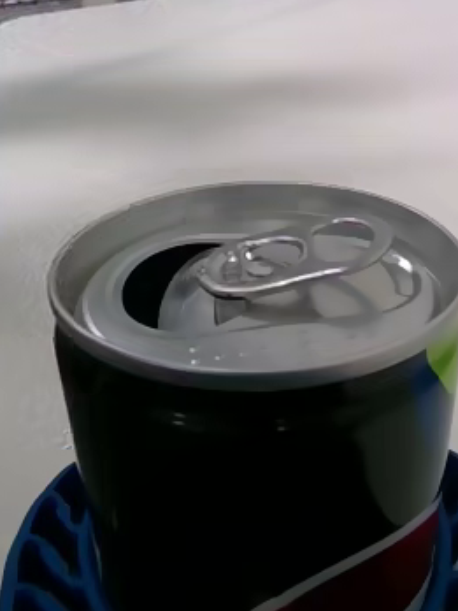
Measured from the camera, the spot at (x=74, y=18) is 0.707 m away.
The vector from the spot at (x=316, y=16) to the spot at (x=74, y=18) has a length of 0.256 m.
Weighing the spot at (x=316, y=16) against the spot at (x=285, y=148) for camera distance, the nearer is the spot at (x=285, y=148).
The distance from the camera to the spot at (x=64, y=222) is 0.381 m.
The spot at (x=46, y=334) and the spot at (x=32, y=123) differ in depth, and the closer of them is the spot at (x=46, y=334).
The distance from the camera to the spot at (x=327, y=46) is 0.578 m.
